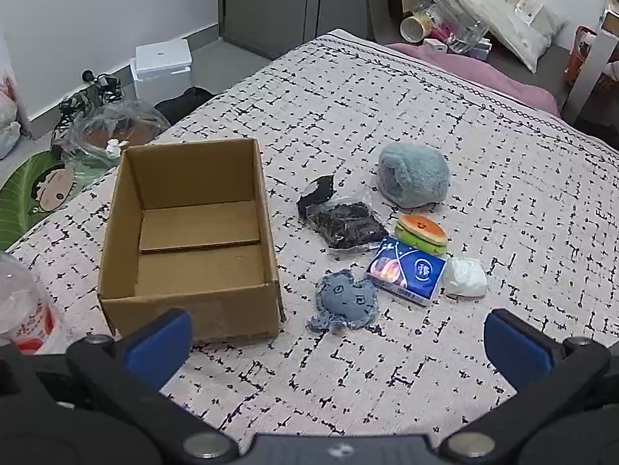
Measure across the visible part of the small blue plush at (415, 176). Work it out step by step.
True span ~ 8.9 cm
Opposite edges: (378, 176), (450, 176)
Apparent span = 450 - 378 = 72 px
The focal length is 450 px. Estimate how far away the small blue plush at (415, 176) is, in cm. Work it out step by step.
Depth = focal length * true span / apparent span = 450 * 8.9 / 72 = 55.6 cm
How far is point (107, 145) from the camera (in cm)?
121.7
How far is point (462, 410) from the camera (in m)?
0.371
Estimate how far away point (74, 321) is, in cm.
40.4
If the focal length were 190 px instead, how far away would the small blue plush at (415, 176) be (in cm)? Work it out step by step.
Depth = focal length * true span / apparent span = 190 * 8.9 / 72 = 23.5 cm
